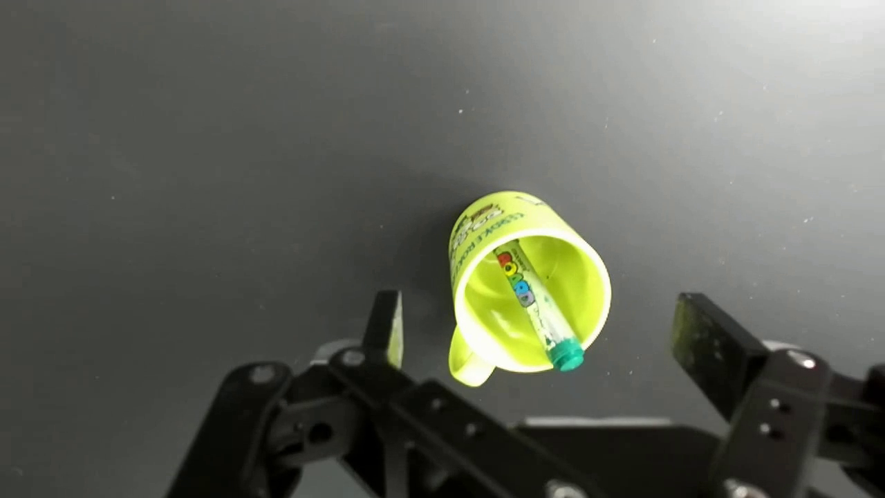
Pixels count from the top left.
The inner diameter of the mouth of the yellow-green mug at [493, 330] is 7.9 cm.
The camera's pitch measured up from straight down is 19 deg.
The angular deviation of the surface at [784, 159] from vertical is 90 deg.
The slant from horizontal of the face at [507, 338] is 84 deg.
